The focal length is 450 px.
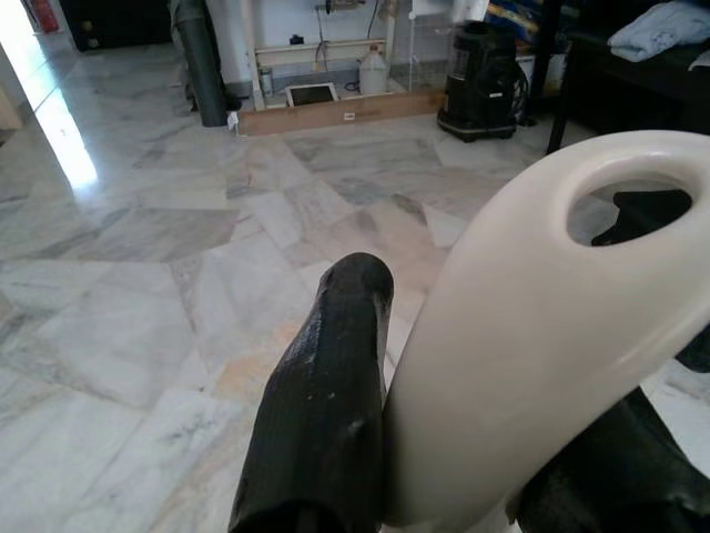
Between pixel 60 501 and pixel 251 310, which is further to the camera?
pixel 251 310

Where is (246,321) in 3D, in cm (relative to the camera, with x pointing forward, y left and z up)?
(106.8, 25.6, -14.7)

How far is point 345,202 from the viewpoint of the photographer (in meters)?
1.494

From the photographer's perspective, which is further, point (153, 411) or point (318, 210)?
point (318, 210)

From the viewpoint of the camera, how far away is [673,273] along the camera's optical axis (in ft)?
0.215

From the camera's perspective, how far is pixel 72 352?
3.292ft

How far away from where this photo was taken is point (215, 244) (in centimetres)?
132.0

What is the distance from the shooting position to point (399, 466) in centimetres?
6.3

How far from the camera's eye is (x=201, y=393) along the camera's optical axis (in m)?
0.908

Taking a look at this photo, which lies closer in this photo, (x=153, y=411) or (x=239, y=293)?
(x=153, y=411)

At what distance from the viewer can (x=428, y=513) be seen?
63mm

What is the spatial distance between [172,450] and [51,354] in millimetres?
413

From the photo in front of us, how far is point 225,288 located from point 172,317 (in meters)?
0.149

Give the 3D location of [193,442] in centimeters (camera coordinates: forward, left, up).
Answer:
(82.9, 29.8, -34.0)

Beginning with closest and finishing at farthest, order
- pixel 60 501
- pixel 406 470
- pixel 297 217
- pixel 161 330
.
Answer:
pixel 406 470
pixel 60 501
pixel 161 330
pixel 297 217

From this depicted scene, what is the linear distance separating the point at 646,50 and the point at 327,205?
1.024m

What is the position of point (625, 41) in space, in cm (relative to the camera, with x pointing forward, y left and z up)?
(129.2, -78.3, 62.9)

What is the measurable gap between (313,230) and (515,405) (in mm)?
1319

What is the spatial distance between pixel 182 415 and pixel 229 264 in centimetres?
47.0

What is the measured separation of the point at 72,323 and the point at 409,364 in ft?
4.037

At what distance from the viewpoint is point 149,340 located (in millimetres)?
1027

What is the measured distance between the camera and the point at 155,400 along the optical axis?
0.900 m

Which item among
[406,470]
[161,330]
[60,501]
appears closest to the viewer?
[406,470]
